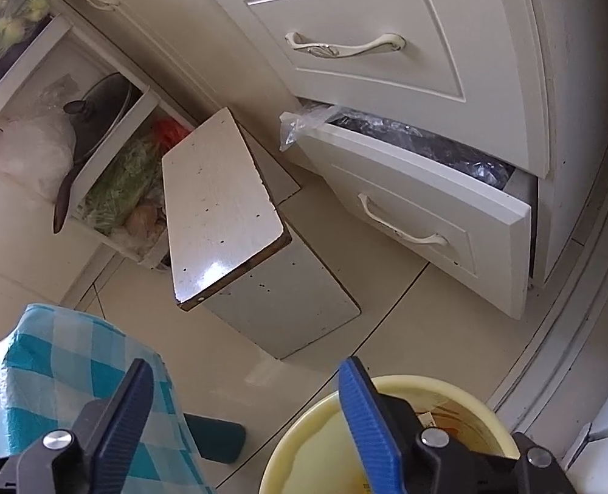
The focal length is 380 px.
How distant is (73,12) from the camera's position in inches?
22.39

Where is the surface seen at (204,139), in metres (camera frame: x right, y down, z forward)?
(-0.171, -0.194, 0.629)

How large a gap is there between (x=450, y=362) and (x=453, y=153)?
0.319 meters

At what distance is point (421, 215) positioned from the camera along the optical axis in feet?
1.266

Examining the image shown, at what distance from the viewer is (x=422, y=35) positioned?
212 mm

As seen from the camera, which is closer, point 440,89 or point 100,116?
point 440,89

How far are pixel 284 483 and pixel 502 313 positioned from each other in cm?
38.8

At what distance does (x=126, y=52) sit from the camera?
74.9 cm

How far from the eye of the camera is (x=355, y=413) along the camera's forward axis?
10.0cm

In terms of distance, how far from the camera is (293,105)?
49.5 centimetres

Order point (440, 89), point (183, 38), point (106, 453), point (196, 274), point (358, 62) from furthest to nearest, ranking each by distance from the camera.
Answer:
point (183, 38)
point (196, 274)
point (358, 62)
point (440, 89)
point (106, 453)

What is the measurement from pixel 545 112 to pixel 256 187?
0.361 meters

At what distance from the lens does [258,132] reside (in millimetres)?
709

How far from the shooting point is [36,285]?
0.938 metres

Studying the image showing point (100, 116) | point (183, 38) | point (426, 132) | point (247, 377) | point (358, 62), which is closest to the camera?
point (358, 62)

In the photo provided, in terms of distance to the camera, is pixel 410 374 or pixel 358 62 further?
pixel 410 374

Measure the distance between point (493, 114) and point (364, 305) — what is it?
0.429 metres

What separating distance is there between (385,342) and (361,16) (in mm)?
458

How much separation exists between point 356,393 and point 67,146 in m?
0.787

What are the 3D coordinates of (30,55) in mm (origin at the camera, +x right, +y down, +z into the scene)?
(-508, -392, 512)

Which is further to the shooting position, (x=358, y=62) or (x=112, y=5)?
(x=112, y=5)

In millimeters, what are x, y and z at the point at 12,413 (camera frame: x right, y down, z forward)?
(-252, 145, 230)

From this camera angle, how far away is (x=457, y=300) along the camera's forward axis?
1.756ft
